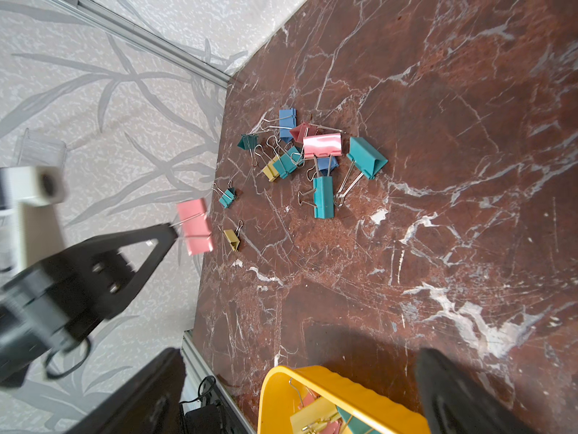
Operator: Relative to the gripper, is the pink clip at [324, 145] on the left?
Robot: no
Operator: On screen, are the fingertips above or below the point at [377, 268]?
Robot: below
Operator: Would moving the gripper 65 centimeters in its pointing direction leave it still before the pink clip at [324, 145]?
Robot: no
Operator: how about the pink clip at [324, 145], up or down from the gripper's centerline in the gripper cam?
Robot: up
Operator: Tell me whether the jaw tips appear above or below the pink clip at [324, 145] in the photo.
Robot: below
